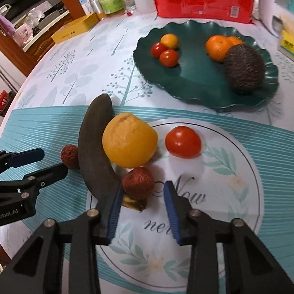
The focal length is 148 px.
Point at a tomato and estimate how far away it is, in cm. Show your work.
Location: (183, 142)
Edge pixels: (164, 142), (201, 142)
Apparent size = 201 - 164 = 37 px
Actual size: about 3.6 cm
Distance from the camera = focal length * actual size / apparent size = 148 * 3.6 / 37 = 14.4 cm
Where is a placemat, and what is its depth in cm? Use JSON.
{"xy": [228, 201], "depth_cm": 12.6}
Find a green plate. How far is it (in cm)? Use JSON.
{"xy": [191, 81], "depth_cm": 18.4}
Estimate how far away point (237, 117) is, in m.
0.155
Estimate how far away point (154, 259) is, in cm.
12.1
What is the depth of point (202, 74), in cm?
18.3
